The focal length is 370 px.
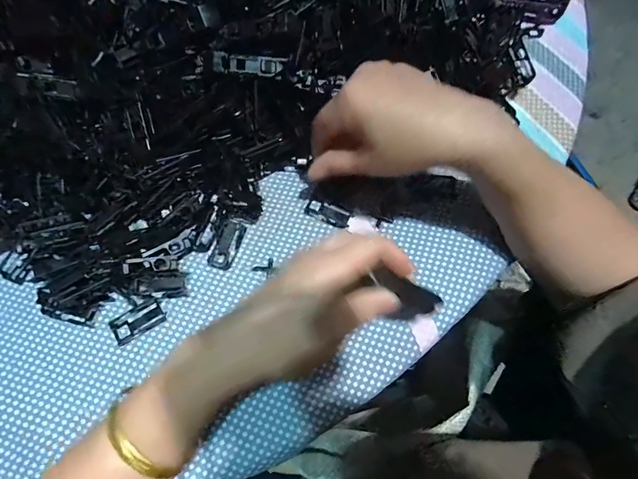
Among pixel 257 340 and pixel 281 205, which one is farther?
pixel 281 205

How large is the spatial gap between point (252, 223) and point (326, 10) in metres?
0.182

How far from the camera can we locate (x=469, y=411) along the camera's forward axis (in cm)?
39.4

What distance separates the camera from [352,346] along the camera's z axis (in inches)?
10.70

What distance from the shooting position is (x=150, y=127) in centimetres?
28.9

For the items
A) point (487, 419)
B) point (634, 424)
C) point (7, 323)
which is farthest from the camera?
point (487, 419)

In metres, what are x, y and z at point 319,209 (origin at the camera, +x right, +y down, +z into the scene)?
(0.000, -0.026, 0.315)

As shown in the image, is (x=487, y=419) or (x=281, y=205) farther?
(x=487, y=419)

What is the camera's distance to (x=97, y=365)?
26.8 centimetres

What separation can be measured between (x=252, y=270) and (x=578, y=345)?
0.833 feet

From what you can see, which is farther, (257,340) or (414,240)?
(414,240)

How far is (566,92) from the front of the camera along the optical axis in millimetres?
365

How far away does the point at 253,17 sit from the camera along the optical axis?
0.286 metres

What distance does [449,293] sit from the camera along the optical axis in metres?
0.288

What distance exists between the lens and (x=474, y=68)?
31.9cm

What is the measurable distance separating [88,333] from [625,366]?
1.239ft

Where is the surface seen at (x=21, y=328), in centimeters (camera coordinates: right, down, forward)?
(-22.8, 6.8, 27.8)

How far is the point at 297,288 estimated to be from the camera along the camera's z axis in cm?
19.6

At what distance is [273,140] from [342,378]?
19.7cm

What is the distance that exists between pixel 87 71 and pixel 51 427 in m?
0.262

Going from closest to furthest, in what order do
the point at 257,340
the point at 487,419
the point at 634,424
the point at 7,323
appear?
1. the point at 257,340
2. the point at 634,424
3. the point at 7,323
4. the point at 487,419

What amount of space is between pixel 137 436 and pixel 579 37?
522mm

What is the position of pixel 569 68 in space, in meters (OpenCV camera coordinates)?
(0.251, -0.172, 0.375)
